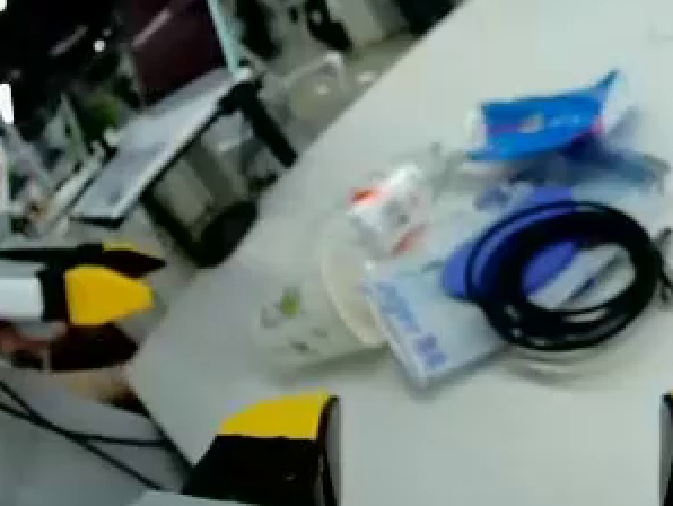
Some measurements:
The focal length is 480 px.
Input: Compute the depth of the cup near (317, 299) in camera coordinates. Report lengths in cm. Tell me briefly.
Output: Somewhere near 31.4 cm.
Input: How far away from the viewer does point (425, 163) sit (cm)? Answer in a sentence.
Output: I'd estimate 47.5 cm.
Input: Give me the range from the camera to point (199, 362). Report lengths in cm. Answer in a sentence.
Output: Its depth is about 45.2 cm.
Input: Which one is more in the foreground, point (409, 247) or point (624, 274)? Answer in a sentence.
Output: The closer one is point (624, 274).
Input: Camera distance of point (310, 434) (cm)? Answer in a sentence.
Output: I'd estimate 9.6 cm.
